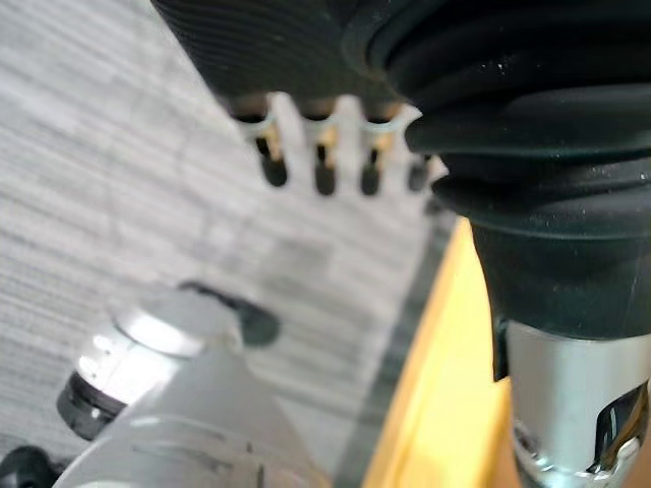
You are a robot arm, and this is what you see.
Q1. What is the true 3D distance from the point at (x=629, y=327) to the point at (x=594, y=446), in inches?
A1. 2.4 in

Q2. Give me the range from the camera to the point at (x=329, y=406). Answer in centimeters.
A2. 58.6 cm

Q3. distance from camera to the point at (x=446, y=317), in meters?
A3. 0.472 m

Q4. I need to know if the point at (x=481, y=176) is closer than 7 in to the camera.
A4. yep

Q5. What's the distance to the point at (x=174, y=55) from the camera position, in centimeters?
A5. 54.5 cm

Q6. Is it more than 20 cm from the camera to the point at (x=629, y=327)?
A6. nope

